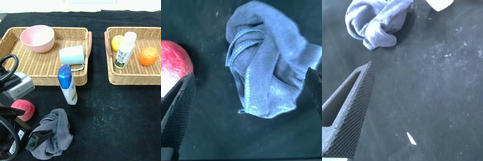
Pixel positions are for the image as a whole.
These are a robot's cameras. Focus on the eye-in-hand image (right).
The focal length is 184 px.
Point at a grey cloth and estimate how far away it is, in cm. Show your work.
Pixel: (378, 21)
Opposite edges: (349, 5), (401, 27)
Size in pixels = √((401 − 349)² + (27 − 5)²) = 56 px
Real size ≈ 11.0 cm
Distance from the camera = focal length × real size ÷ size in pixels = 184 × 11.0 ÷ 56 = 36.1 cm
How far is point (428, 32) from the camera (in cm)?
35.5
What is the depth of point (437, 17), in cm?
36.7
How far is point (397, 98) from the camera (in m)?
0.311
